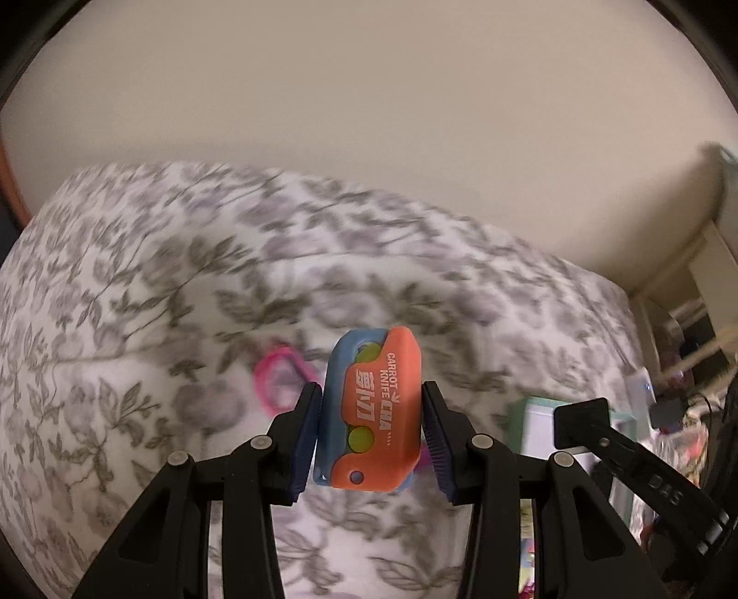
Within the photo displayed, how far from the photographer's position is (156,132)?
29.8 centimetres

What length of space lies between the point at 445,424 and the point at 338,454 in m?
0.041

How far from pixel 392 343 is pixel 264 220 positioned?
0.259 metres

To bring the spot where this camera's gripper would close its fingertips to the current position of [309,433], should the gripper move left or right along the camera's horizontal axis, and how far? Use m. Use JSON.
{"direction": "left", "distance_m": 0.020}

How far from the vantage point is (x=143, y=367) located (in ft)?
0.650

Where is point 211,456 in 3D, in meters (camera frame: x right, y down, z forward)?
(-0.125, 0.112, 0.182)

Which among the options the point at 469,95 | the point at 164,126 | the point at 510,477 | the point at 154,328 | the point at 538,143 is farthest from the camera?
the point at 164,126

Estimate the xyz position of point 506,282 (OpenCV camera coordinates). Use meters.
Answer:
(0.177, -0.044, 0.329)

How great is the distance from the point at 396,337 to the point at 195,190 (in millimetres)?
364

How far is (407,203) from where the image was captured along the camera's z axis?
36.0cm

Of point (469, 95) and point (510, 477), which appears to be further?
point (469, 95)

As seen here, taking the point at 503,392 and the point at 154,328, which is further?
the point at 503,392

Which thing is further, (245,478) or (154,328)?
(154,328)

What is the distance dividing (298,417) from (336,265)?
0.690 feet

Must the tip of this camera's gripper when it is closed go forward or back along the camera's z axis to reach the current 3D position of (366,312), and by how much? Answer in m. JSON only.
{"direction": "forward", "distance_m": 0.138}

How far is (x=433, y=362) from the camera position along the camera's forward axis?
0.848 feet

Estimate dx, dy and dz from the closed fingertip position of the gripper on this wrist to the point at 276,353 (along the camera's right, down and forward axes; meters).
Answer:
(-0.078, -0.003, 0.102)

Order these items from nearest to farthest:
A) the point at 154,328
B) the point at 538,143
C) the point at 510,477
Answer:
1. the point at 510,477
2. the point at 154,328
3. the point at 538,143

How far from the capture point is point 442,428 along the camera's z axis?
85mm

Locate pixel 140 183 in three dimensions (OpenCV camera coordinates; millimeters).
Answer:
(-361, -213, 305)

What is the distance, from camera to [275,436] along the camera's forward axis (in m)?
0.082

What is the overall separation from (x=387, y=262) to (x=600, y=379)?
1.112 ft

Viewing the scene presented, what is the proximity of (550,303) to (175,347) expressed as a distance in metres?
0.443

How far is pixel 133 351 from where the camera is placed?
20.2cm

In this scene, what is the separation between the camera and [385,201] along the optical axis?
35.4cm

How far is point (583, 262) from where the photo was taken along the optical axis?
405mm

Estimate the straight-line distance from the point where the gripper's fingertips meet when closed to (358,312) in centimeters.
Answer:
14.2
